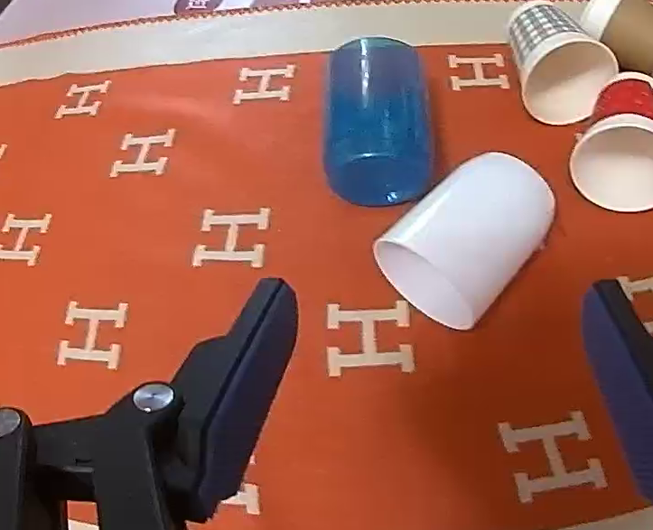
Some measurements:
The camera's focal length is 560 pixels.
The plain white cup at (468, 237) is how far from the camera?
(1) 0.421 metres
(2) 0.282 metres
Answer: 2
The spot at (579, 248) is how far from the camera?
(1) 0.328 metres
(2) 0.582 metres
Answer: 1
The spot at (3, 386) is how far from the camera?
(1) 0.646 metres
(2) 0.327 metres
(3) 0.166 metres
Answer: 2
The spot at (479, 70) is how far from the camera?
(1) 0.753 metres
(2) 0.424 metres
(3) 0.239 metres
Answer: 2
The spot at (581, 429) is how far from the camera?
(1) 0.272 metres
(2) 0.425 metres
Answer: 1
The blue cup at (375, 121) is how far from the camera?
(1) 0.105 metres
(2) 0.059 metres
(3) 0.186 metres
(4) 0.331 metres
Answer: 4
